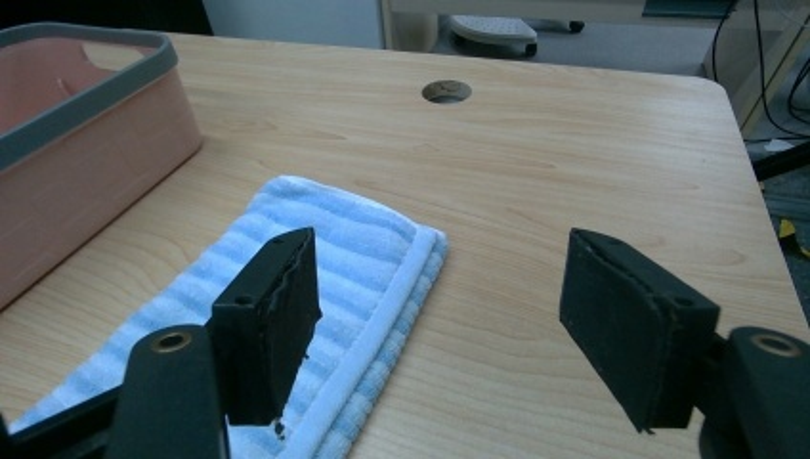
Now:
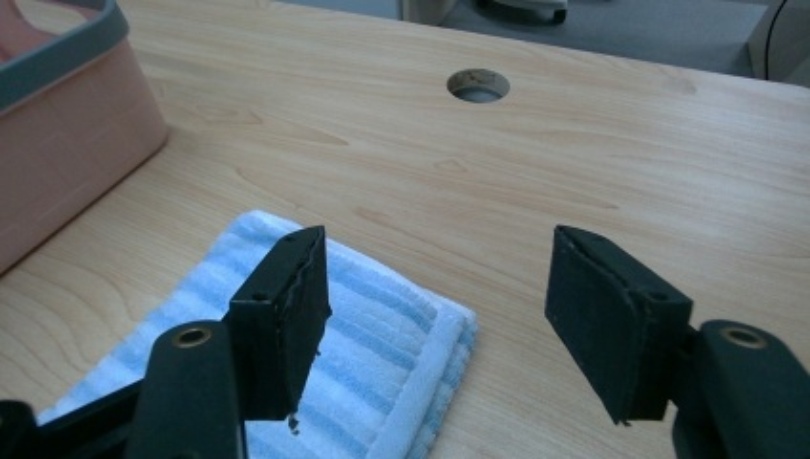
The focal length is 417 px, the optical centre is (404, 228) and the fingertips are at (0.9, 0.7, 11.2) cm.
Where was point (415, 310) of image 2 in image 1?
[400, 228]
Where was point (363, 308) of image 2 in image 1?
[364, 230]
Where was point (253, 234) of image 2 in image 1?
[280, 191]
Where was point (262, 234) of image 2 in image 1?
[287, 190]
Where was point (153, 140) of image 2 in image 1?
[193, 144]
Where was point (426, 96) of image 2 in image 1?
[406, 102]
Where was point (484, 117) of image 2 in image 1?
[451, 113]
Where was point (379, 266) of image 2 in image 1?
[373, 203]
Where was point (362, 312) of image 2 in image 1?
[362, 233]
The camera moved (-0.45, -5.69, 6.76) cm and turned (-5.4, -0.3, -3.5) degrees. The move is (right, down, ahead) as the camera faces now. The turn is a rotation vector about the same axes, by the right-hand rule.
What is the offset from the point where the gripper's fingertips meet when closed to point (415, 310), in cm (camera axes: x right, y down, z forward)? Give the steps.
Same point in image 1: (400, 228)
Lens distortion: small
Corrected for the turn = (400, 228) rotated by (5.4, 0.3, 3.5) degrees = (403, 188)
Parallax in y = 188 − 310 = -122 px
Pixels from centre = 188 − 228 = -40 px
Depth = (focal length × move down − pixels from centre × move ahead) ÷ parallax = (417 × (-5.69) − (-40) × 6.76) ÷ (-122) = (-2372.73 − (-270.4)) ÷ (-122) = -2102.33 ÷ (-122) = 17.2 cm
Right of the camera = (x − centre x) × depth ÷ focal length = (415 − 404) × 17.2 ÷ 417 = 0.5 cm
Down from the camera = (y − centre y) × depth ÷ focal length = (310 − 228) × 17.2 ÷ 417 = 3.4 cm
From the fingertips = (right, down, depth) − fingertips = (0.5, 3.4, 17.2) − (0.9, 0.7, 11.2) = (-0.4, 2.7, 6.0) cm
Between the fingers? no
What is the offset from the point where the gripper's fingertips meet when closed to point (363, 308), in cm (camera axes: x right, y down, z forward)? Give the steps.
Same point in image 1: (364, 230)
Lens distortion: small
Corrected for the turn = (364, 230) rotated by (5.4, 0.3, 3.5) degrees = (367, 188)
Parallax in y = 188 − 308 = -120 px
Pixels from centre = 188 − 228 = -40 px
Depth = (focal length × move down − pixels from centre × move ahead) ÷ parallax = (417 × (-5.69) − (-40) × 6.76) ÷ (-120) = (-2372.73 − (-270.4)) ÷ (-120) = -2102.33 ÷ (-120) = 17.5 cm
Right of the camera = (x − centre x) × depth ÷ focal length = (363 − 404) × 17.5 ÷ 417 = -1.7 cm
Down from the camera = (y − centre y) × depth ÷ focal length = (308 − 228) × 17.5 ÷ 417 = 3.4 cm
From the fingertips = (right, down, depth) − fingertips = (-1.7, 3.4, 17.5) − (0.9, 0.7, 11.2) = (-2.6, 2.7, 6.3) cm
Between the fingers? no
